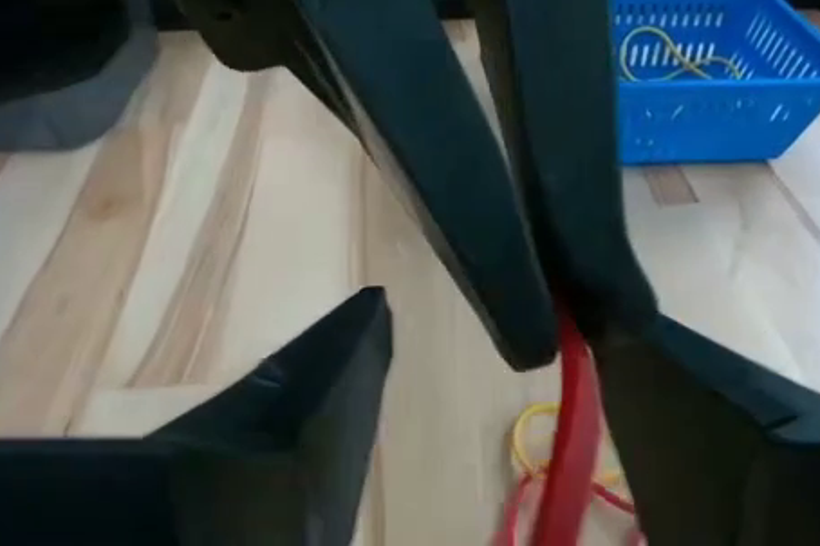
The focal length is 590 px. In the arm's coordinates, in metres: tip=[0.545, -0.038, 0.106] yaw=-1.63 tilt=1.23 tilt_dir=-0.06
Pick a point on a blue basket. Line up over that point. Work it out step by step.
Blue basket: pixel (732, 118)
Where the gripper would land: (473, 543)
Gap right in the image ≈ 0.128 m
Gap up in the image ≈ 0.173 m
Image right, in the arm's axes = (cos(yaw), sin(yaw)) = (cos(-1.63), sin(-1.63)) = (-0.059, -0.998)
Image up, in the arm's axes = (-sin(yaw), cos(yaw)) = (0.998, -0.059)
Move = gap right * image right + gap up * image up = 0.128 * (-0.059, -0.998) + 0.173 * (0.998, -0.059) = (0.165, -0.138) m
Target = tip + move = (0.545, -0.038) + (0.165, -0.138) = (0.710, -0.176) m
Distance to move = sqrt(0.165^2 + (-0.138)^2) = 0.215 m
Already lined up (within 0.02 m)? 0.215 >= 0.02, so no
